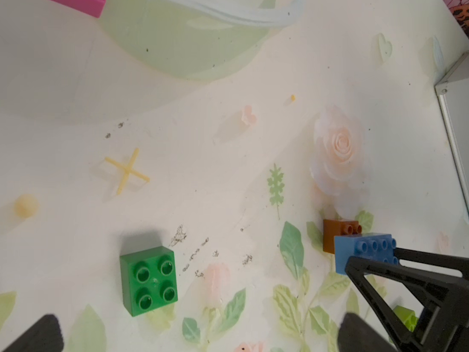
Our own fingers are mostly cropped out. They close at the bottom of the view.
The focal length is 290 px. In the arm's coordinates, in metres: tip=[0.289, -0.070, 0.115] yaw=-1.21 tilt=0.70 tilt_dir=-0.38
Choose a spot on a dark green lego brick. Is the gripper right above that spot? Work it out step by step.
Dark green lego brick: at (147, 267)
Where the gripper would land: (123, 258)
Offset right in the image ≈ 0.011 m
Offset up in the image ≈ -0.004 m
Image right, in the arm's axes = (cos(yaw), sin(yaw)) = (cos(-1.21), sin(-1.21)) = (0.353, -0.936)
Image up, in the arm's axes = (-sin(yaw), cos(yaw)) = (0.936, 0.353)
Move = offset right × image right + offset up × image up = 0.011 × (0.353, -0.936) + (-0.004) × (0.936, 0.353) = (0.000, -0.012) m
New position = tip + move = (0.289, -0.070) + (0.000, -0.012) = (0.289, -0.082) m
Length of the move = √(0.000² + (-0.012)²) = 0.012 m
Lined up (within 0.02 m)? 0.012 < 0.02, so yes
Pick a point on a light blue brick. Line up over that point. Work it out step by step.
Light blue brick: at (372, 245)
Where the gripper would land: (123, 258)
Offset right in the image ≈ 0.215 m
Offset up in the image ≈ -0.010 m (measured in the arm's xy plane; from this camera angle, the point appears above the landing spot)
Image right, in the arm's axes = (cos(yaw), sin(yaw)) = (cos(-1.21), sin(-1.21)) = (0.353, -0.936)
Image up, in the arm's axes = (-sin(yaw), cos(yaw)) = (0.936, 0.353)
Move = offset right × image right + offset up × image up = 0.215 × (0.353, -0.936) + (-0.010) × (0.936, 0.353) = (0.067, -0.205) m
New position = tip + move = (0.289, -0.070) + (0.067, -0.205) = (0.356, -0.275) m
Length of the move = √(0.067² + (-0.205)²) = 0.216 m
Lined up to begin with (within 0.02 m)? 0.216 ≥ 0.02, so no
